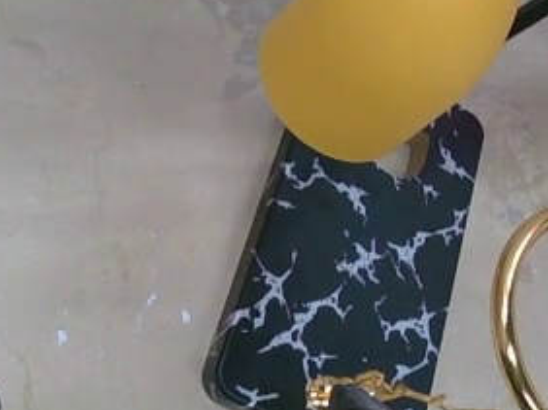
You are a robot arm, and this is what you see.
Could you work out the distance between the spot at (x=74, y=201) and the spot at (x=148, y=307)? Answer in centimetres.
7.0

Could you work out the distance between the spot at (x=309, y=327) and the spot at (x=455, y=55)? Answer in centimetres.
19.3

Could you work out the distance between the spot at (x=123, y=269) and the spot at (x=203, y=243)? Answer in centimetres.
5.2

Which of these is closer to the viewer: the spot at (x=455, y=55) or the spot at (x=203, y=243)?
spot at (x=455, y=55)

The spot at (x=148, y=307) — depth? Answer in centimetres.
40.3

Need depth of the spot at (x=189, y=175) from the camera. Answer in centimetres.
44.2

Let me know the depth of the spot at (x=309, y=327). Answer in centimetres.
43.0

How far does the camera sit from the spot at (x=74, y=201)? Answer in centimetres.
40.0

